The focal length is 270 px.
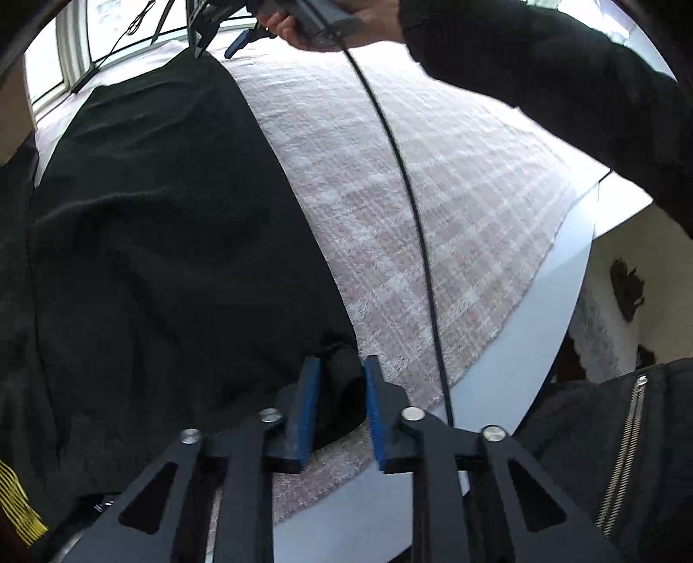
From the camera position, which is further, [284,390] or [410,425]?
[284,390]

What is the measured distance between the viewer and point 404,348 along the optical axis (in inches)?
5.84

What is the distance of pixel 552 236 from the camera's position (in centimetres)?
26.0

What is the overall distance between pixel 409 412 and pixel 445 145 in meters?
0.279

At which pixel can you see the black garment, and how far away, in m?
(164, 242), 0.127 m

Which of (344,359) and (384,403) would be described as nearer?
(384,403)

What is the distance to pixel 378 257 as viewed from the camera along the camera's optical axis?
0.543 ft

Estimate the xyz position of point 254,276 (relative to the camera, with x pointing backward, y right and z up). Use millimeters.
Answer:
(-133, -45, 8)

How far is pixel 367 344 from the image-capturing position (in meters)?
0.143

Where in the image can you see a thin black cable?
(414,207)

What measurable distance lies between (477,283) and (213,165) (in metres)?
0.210

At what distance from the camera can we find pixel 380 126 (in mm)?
225

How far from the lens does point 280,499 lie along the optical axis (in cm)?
10.2

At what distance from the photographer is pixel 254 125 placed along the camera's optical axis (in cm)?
17.5

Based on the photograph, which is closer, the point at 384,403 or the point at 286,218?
the point at 384,403

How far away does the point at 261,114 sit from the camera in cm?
19.3

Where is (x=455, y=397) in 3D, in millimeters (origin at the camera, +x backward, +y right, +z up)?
(-146, 70, -65)

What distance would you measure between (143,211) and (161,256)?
1.49 inches

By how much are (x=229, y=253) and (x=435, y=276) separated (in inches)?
5.14
